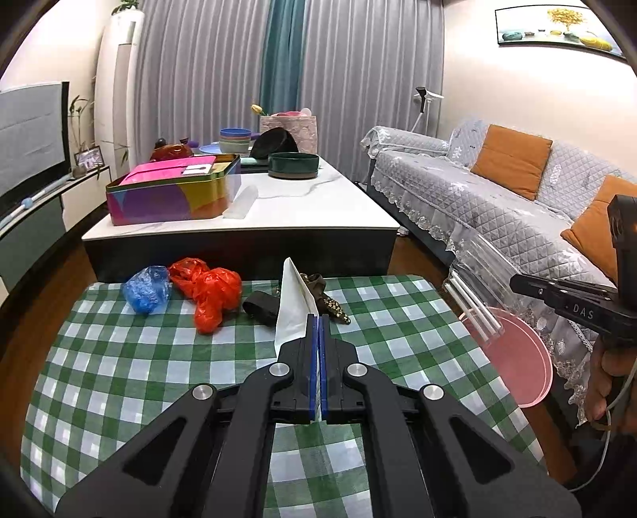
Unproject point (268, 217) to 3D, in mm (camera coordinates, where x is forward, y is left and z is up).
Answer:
(391, 82, 70)

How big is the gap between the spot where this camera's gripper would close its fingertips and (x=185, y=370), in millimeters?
222

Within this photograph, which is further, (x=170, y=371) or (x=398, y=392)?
(x=170, y=371)

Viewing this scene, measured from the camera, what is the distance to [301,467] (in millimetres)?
169

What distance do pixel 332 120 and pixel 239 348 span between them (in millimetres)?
2144

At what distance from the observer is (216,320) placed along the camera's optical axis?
29.9cm

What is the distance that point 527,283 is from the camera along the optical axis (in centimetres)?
16.8

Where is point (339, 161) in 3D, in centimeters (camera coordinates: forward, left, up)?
(215.6, -19.2, 92.1)

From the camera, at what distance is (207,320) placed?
0.289 m

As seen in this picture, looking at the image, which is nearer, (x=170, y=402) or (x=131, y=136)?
(x=170, y=402)

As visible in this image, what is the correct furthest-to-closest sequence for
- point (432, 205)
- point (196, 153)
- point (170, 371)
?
point (432, 205) → point (196, 153) → point (170, 371)

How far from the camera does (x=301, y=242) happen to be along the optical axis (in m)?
0.385

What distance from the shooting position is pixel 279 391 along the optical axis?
71mm

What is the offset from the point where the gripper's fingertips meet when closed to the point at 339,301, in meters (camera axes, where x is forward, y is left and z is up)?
(0.256, -0.034, -0.031)

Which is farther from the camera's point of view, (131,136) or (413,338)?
(131,136)

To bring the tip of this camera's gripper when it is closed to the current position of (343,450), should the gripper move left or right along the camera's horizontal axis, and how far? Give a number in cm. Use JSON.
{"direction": "right", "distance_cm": 2.4}

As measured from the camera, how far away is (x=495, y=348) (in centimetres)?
43.8

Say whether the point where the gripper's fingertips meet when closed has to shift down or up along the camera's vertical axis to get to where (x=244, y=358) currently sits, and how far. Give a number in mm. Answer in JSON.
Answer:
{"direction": "down", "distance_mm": 87}

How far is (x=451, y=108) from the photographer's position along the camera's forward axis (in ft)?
5.764

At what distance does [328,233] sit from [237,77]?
201.3 cm

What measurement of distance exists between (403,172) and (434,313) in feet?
3.696

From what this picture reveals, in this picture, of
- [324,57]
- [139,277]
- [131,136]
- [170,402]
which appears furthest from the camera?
[324,57]

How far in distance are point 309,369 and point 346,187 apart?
22.63 inches

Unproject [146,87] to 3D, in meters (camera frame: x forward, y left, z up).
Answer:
(1.351, 1.527, 1.526)

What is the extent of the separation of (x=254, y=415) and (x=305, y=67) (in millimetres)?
2292

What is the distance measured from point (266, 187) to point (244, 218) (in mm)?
190

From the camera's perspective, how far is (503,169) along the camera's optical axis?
1.069 meters
